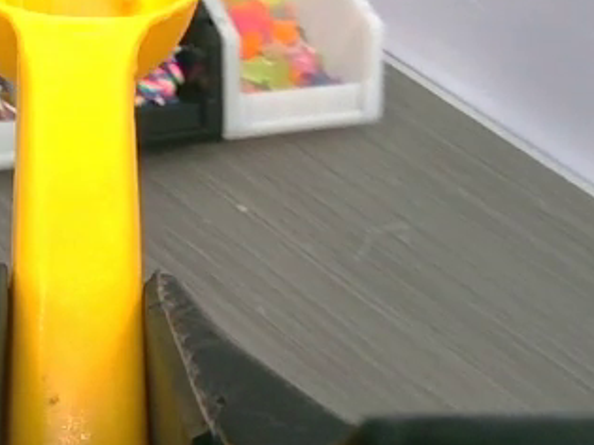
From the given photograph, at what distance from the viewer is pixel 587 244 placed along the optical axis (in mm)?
634

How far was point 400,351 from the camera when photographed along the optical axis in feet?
1.726

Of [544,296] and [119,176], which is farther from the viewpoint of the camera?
[544,296]

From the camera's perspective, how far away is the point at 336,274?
0.545 meters

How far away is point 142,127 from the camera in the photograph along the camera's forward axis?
514 mm

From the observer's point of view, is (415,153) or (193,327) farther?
(415,153)

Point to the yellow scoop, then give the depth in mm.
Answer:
(72, 108), 143 mm

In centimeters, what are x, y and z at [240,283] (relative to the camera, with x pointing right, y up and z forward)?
(-3.6, -3.8, 51.4)

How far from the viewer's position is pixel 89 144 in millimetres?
141

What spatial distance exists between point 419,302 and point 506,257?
8.3cm

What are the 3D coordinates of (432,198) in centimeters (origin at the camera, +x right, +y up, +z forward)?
(9.1, 1.7, 61.3)

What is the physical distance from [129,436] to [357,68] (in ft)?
1.637

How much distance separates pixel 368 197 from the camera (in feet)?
1.946

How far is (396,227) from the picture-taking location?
0.586m

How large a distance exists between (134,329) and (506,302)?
476 millimetres

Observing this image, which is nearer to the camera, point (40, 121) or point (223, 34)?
point (40, 121)

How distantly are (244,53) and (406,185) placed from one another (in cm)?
15.0

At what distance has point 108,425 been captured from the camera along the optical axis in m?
0.120
